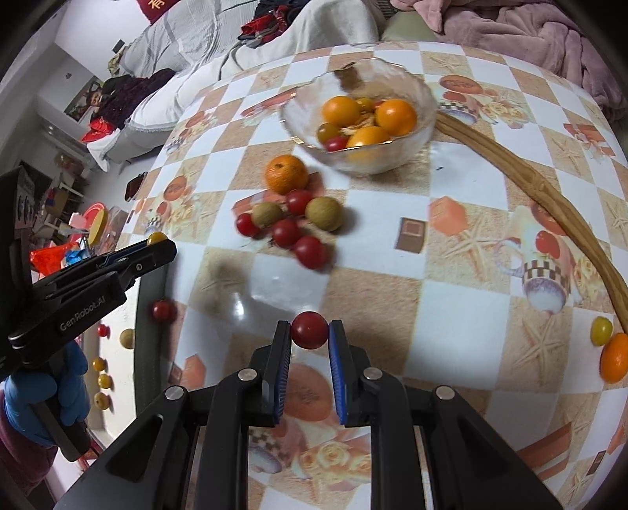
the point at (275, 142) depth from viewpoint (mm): 236
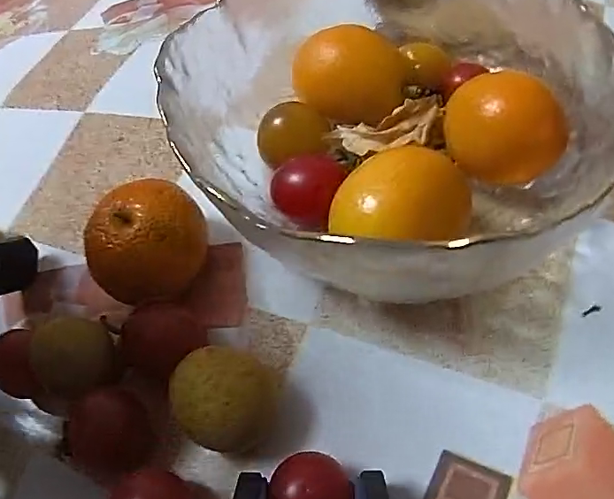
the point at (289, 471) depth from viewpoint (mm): 113
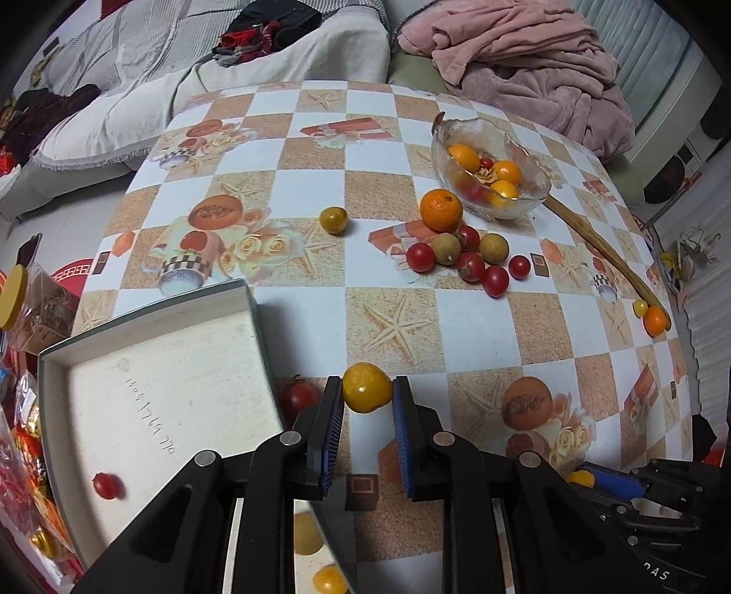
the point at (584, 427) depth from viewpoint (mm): 176
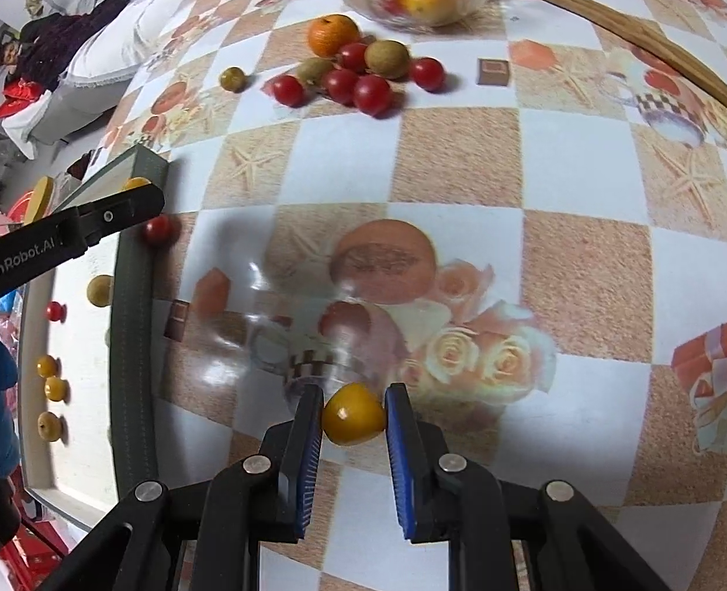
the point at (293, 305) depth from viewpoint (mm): 179
